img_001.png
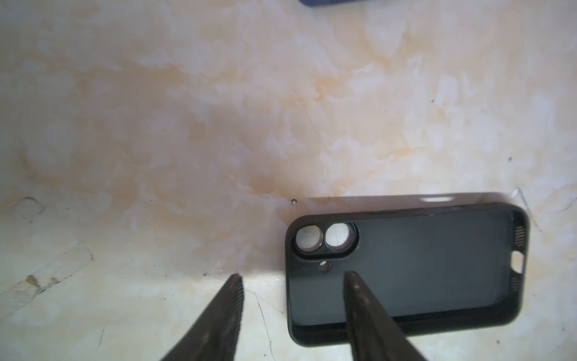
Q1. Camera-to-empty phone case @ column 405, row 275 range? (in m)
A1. 0.129

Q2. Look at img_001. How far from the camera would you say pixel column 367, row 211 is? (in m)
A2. 0.124

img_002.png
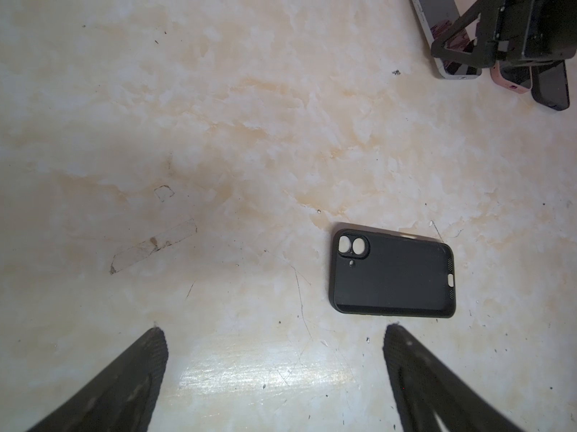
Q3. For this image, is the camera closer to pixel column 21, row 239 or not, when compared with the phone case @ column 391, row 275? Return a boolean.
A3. True

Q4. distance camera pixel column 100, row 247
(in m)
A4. 0.175

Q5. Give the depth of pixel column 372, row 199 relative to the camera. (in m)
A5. 0.268

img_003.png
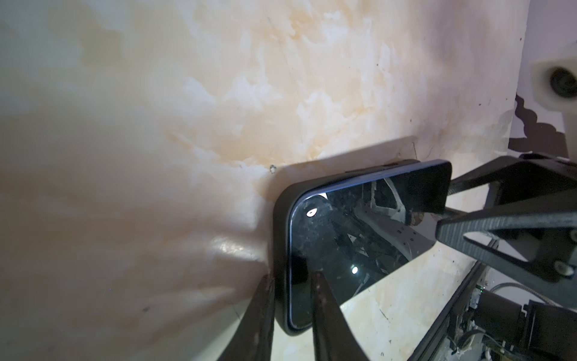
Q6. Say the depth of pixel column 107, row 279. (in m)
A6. 0.061

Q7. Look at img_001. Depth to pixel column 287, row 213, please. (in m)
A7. 0.120

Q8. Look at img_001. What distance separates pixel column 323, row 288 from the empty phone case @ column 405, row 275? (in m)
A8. 0.054

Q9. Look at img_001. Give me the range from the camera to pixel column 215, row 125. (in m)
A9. 0.111

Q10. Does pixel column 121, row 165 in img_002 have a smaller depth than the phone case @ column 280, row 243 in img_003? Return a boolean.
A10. False

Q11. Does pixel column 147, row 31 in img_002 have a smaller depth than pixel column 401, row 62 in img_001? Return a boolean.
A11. False

